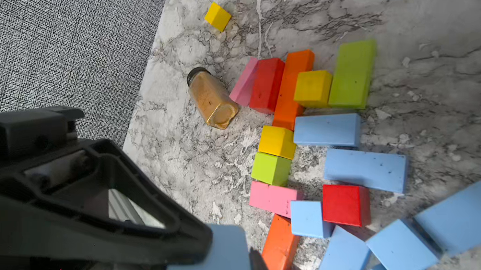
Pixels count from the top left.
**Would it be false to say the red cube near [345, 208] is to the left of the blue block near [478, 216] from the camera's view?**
no

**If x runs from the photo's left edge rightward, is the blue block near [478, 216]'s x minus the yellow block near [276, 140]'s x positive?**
yes

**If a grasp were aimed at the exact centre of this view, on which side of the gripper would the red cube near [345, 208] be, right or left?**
right

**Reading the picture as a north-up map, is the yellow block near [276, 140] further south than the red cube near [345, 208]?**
no

